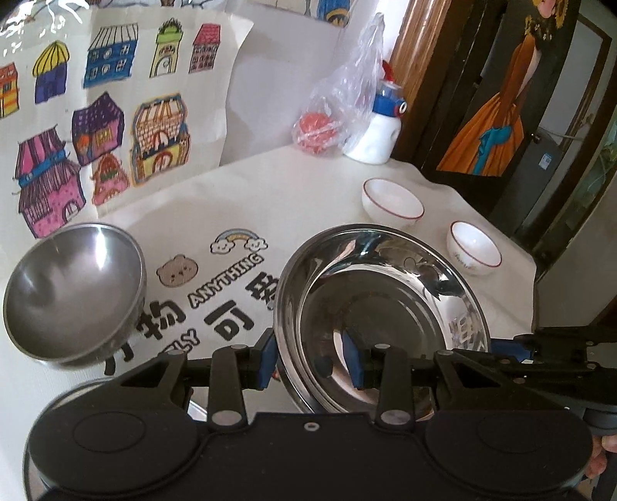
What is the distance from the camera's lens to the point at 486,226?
1.543ft

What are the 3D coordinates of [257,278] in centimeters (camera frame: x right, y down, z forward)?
(-5.0, 1.2, 26.6)

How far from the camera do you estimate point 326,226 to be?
0.35 meters

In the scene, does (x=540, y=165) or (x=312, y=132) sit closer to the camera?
(x=312, y=132)

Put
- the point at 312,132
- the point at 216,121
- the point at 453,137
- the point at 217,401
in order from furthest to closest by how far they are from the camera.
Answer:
the point at 453,137, the point at 312,132, the point at 216,121, the point at 217,401

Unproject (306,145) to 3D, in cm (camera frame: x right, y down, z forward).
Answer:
(-0.8, -20.3, 45.8)

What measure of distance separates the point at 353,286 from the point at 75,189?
0.29 meters

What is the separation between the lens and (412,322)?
0.674 ft

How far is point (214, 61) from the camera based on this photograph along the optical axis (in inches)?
10.65

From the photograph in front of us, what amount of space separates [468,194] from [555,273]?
0.80 metres

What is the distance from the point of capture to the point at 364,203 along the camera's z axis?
0.36m

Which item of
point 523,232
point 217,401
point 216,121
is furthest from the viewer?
point 523,232

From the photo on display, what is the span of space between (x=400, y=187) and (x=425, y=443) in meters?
0.40

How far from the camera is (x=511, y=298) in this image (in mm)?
342

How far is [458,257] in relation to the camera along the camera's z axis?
1.106 ft

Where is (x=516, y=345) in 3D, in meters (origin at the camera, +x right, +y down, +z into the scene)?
(0.159, 0.061, 0.175)

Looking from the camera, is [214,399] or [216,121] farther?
[216,121]

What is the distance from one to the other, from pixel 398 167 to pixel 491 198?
3.499 ft

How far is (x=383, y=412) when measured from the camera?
6.2cm

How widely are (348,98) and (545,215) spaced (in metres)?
2.31

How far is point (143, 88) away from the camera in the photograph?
0.22 metres

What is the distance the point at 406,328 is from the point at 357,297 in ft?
0.14

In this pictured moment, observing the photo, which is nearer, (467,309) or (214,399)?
(214,399)
